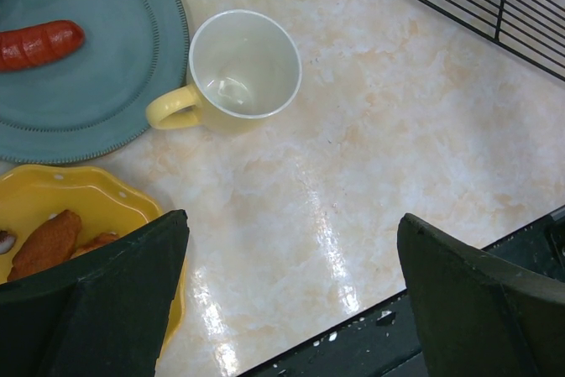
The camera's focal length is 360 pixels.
Is the yellow plate at 9,204 more or less of a hazard to an arm working on the left side of the view than to one on the right?
1) less
2) more
Answer:
2
Going by the picture, should the blue-grey plate at 51,114 be shifted right or left to make it less off-centre?
1) left
2) right
Answer:
2
